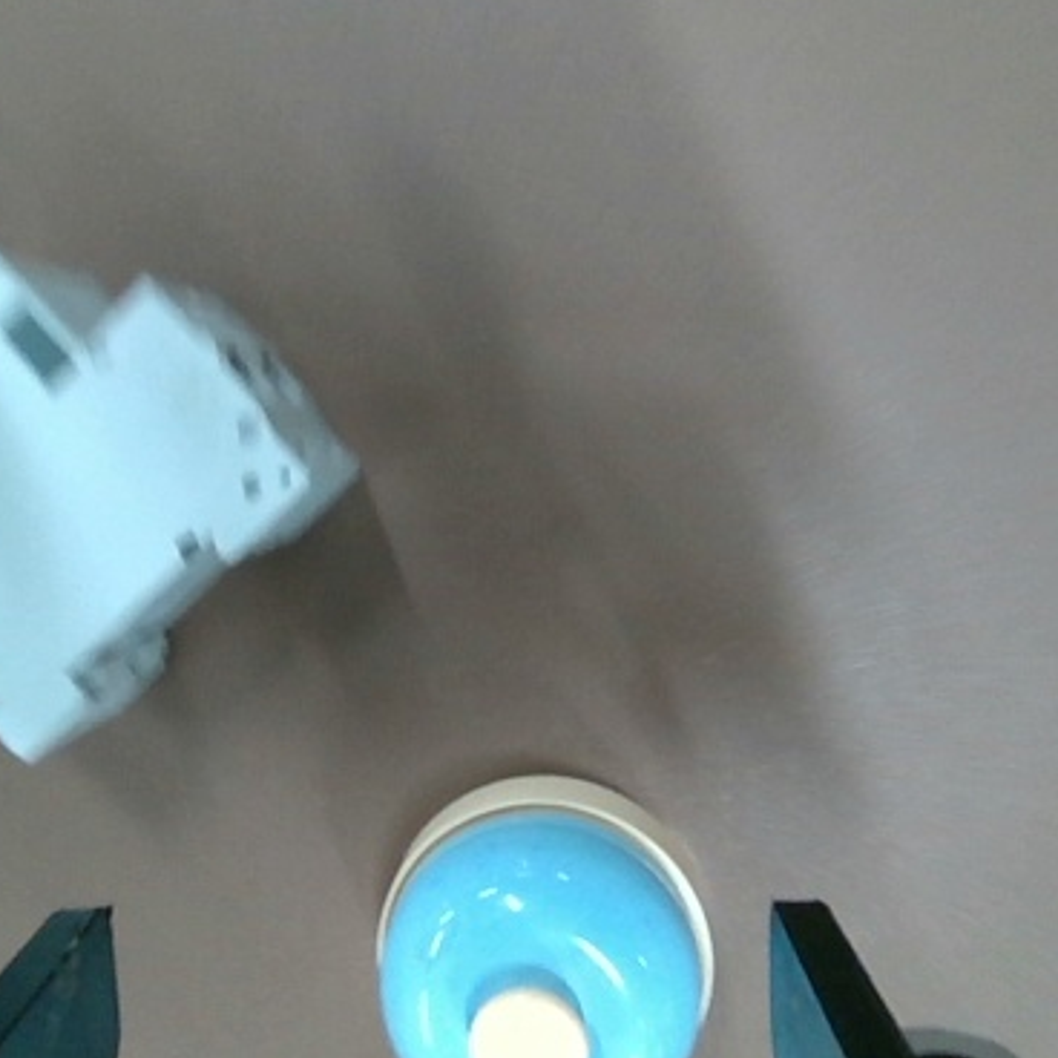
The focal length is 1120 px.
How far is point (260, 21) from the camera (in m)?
0.211
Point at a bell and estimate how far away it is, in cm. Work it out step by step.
Position in the image: (544, 961)
Edges: (378, 963), (714, 963)
Span in the image = 714 - 378 = 336 px
True span ~ 6.1 cm
Distance = focal length * true span / span in the image = 1120 * 6.1 / 336 = 20.3 cm
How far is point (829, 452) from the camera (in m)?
0.207
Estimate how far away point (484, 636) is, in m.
0.217
